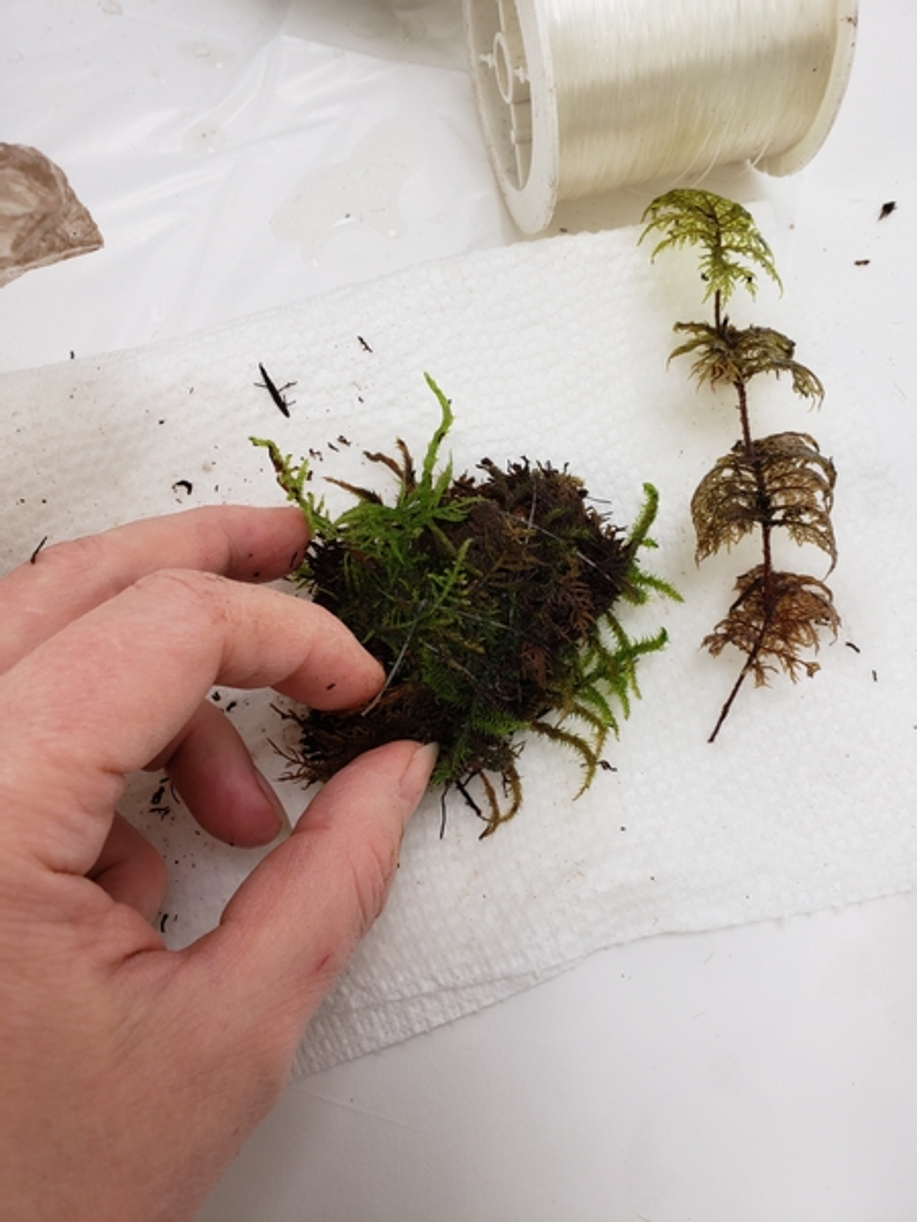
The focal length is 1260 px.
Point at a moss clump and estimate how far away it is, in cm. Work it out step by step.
Pixel: (477, 616)
Endpoints: (257, 440), (608, 734)
Apparent size = sqrt((608 - 257)^2 + (734 - 440)^2) = 458 px
Actual size ≈ 8.9 cm
Depth = focal length * actual size / apparent size = 1260 * 8.9 / 458 = 24.5 cm
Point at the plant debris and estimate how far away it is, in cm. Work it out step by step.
Pixel: (752, 463)
Endpoints: (712, 194), (793, 679)
Apparent size = sqrt((793 - 712)^2 + (679 - 194)^2) = 492 px
Actual size ≈ 9.8 cm
Depth = focal length * actual size / apparent size = 1260 * 9.8 / 492 = 25.1 cm
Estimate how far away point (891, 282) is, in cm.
29.7
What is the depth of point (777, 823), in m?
0.259
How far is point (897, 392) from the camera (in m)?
0.290
